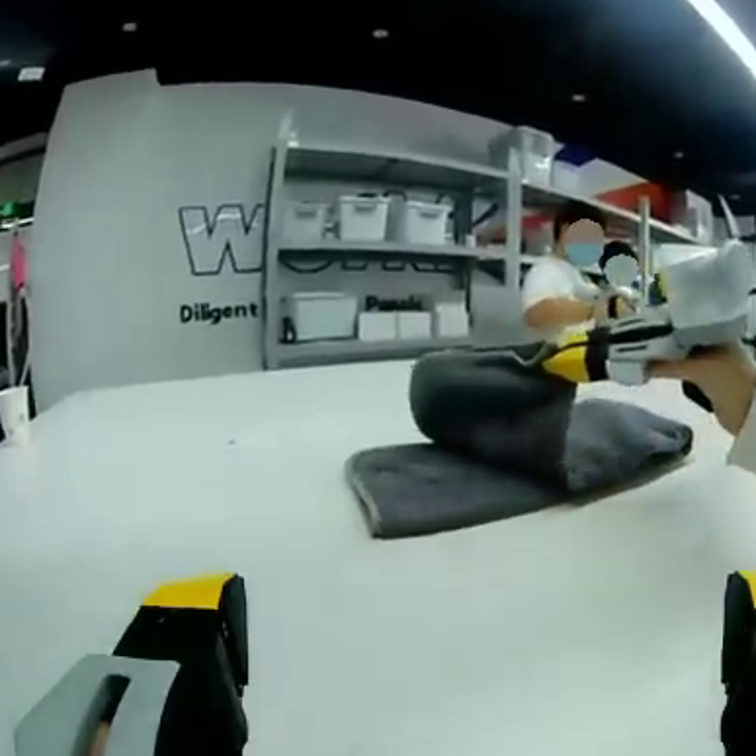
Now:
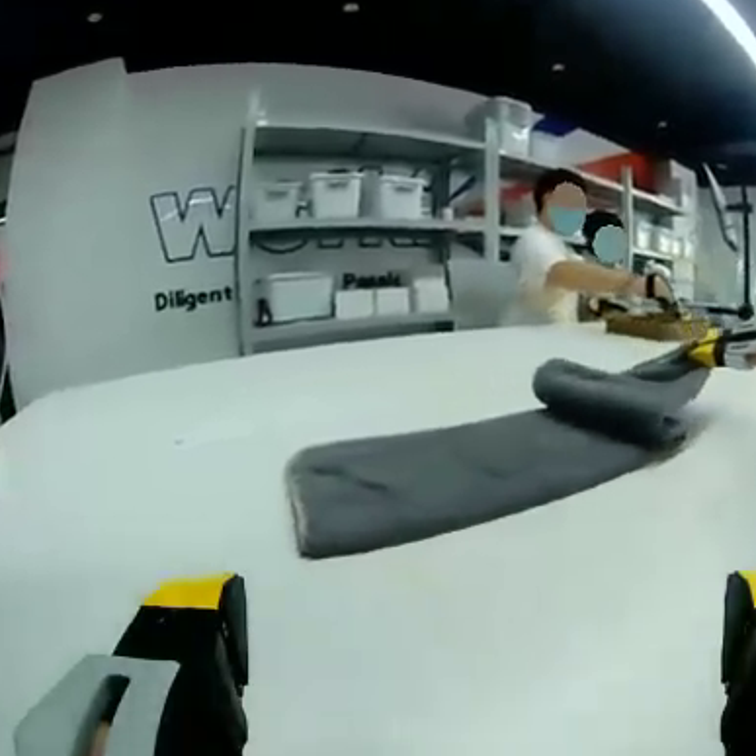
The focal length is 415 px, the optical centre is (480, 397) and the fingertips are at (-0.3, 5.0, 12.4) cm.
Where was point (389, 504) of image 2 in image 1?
[447, 496]
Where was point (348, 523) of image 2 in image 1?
[408, 511]
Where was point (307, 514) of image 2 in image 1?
[376, 502]
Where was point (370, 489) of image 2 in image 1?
[425, 483]
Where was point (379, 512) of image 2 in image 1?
[431, 504]
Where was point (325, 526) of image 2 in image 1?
[391, 512]
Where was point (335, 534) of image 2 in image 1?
[397, 519]
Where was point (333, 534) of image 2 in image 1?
[396, 519]
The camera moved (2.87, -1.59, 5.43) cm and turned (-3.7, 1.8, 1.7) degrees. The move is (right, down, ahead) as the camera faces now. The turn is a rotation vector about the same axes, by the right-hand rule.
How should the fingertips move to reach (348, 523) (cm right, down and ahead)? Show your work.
Match in image 1: (408, 511)
Lens distortion: too large to triangulate
Estimated depth ≈ 25.6 cm
Right of the camera ≈ -8.8 cm
Down from the camera ≈ 8.3 cm
From the fingertips = (right, down, depth) - fingertips = (-8.8, 8.3, 25.6) - (-0.3, 5.0, 12.4) = (-8.5, 3.3, 13.2) cm
Between the fingers? no
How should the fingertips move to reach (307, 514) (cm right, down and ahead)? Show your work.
Match in image 1: (376, 502)
Lens distortion: too large to triangulate
Estimated depth ≈ 26.4 cm
Right of the camera ≈ -12.1 cm
Down from the camera ≈ 8.2 cm
From the fingertips = (right, down, depth) - fingertips = (-12.1, 8.2, 26.4) - (-0.3, 5.0, 12.4) = (-11.8, 3.2, 14.0) cm
Between the fingers? no
